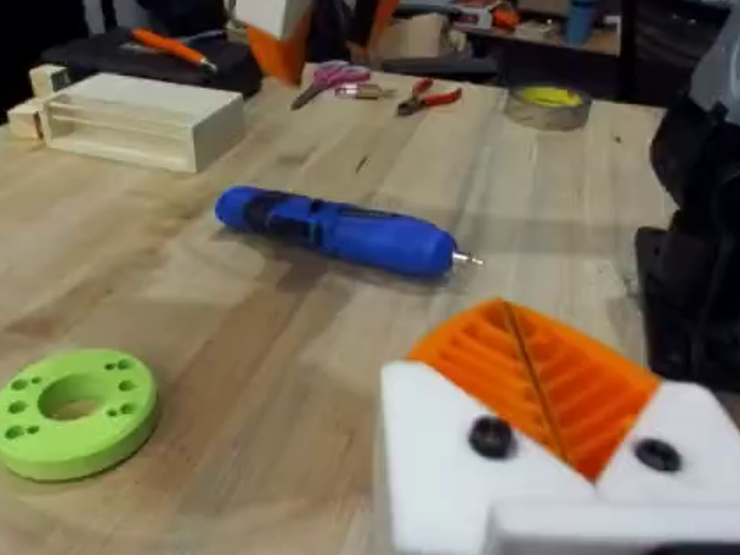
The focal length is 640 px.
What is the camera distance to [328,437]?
0.367m

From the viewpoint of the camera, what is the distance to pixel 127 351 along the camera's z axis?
0.419 meters

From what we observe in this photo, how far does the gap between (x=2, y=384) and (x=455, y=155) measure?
19.84 inches

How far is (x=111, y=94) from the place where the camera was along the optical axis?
67.5cm

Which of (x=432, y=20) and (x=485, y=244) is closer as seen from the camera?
(x=485, y=244)

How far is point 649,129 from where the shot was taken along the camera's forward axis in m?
0.819

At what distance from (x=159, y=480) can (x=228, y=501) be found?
0.130 ft

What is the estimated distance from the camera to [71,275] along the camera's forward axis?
0.487 metres

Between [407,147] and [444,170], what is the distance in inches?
2.69

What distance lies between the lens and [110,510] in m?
0.320

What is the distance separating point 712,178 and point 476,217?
0.226 meters

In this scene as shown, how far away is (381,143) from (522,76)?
4.731 ft

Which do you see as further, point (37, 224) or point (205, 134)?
point (205, 134)

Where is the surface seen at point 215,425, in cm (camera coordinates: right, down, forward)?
(-8.9, 8.6, 37.0)

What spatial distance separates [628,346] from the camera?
45.2cm

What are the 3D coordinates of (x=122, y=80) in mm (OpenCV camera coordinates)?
(-281, -224, 718)

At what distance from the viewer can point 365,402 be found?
0.393 m

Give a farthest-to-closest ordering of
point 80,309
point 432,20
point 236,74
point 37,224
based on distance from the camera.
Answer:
point 432,20
point 236,74
point 37,224
point 80,309

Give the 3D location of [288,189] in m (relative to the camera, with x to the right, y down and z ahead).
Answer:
(-0.081, -0.087, 0.631)

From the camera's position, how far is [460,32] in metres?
1.825

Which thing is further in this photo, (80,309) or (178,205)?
(178,205)

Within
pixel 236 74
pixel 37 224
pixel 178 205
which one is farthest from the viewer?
pixel 236 74

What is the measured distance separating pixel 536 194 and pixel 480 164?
0.083m
